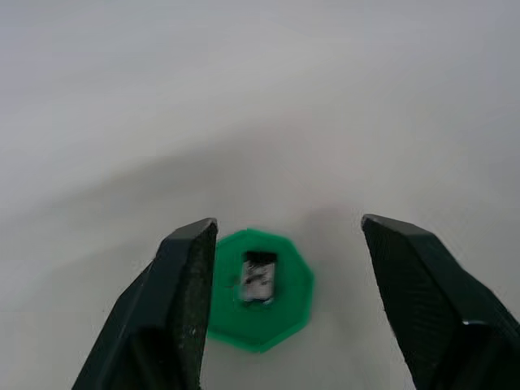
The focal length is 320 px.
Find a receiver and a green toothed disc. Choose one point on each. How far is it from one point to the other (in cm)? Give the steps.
Receiver: pixel (257, 277), depth ≈ 12.4 cm
Green toothed disc: pixel (283, 305), depth ≈ 11.9 cm
Gap in the image plane ≈ 1.4 cm
Depth gap = 12.4 - 11.9 = 0.5 cm
Distance = √(gap in the image plane² + depth gap²) = √(1.4² + 0.5²) = 1.5 cm
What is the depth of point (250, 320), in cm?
11.6
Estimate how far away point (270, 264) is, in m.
0.127
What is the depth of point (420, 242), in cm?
7.0
